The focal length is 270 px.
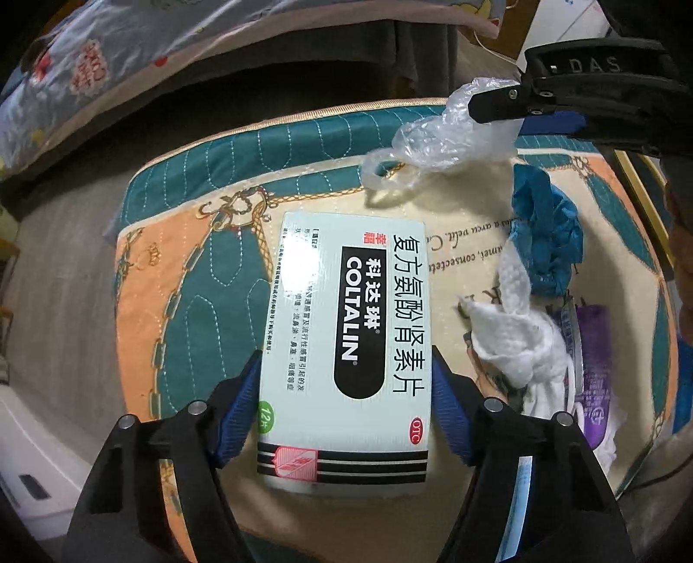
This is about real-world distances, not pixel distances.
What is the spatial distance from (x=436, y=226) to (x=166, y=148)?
654 millimetres

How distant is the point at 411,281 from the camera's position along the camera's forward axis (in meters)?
0.11

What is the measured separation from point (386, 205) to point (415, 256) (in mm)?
47

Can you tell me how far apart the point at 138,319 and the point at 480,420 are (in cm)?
17.5

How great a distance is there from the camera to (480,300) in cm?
13.2

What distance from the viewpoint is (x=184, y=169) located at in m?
0.15

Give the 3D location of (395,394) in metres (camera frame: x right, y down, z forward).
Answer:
(0.018, 0.041, 0.094)

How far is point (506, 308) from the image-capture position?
0.372 ft

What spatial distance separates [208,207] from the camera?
0.476ft

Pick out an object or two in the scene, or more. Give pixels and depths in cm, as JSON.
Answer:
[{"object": "medicine box", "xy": [347, 347], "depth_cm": 10.0}]

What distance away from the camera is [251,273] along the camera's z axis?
0.13 metres

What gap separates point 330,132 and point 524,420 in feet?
0.60

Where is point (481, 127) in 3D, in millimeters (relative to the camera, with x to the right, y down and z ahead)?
(79, -94, 122)

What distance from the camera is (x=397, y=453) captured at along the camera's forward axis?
85 millimetres

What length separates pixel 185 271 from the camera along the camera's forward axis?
0.435 ft

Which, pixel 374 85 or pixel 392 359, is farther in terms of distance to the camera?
pixel 374 85

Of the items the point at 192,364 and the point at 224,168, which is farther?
the point at 224,168
